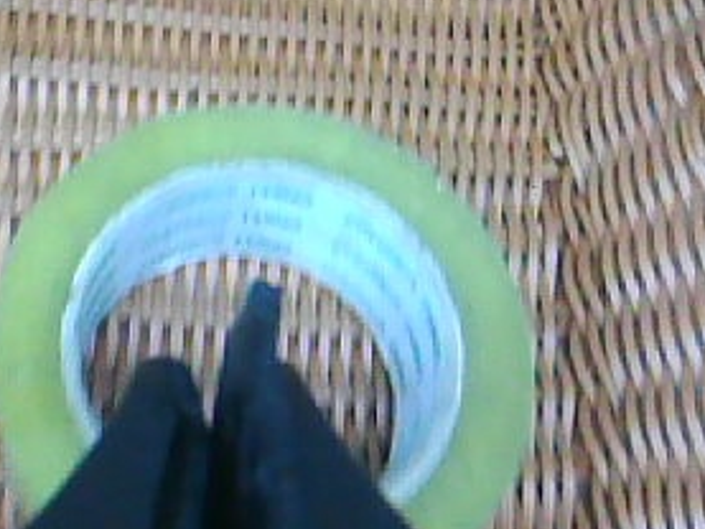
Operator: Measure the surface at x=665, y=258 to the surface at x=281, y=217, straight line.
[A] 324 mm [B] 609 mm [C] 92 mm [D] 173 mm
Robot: C
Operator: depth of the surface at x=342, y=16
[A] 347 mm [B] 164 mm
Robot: A
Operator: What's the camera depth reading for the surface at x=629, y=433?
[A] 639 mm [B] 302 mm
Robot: B
